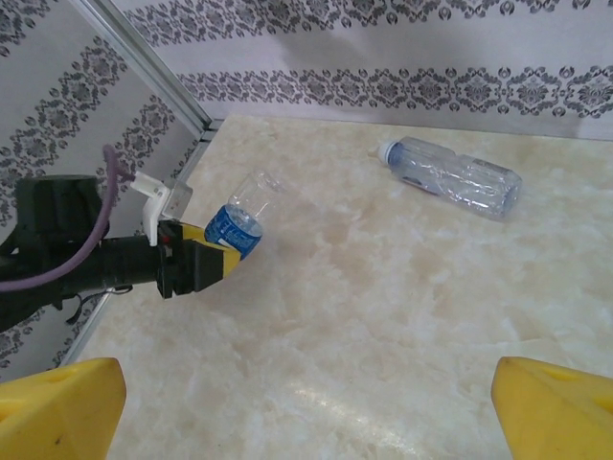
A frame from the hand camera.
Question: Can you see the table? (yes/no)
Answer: Yes.

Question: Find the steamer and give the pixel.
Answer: Not in frame.

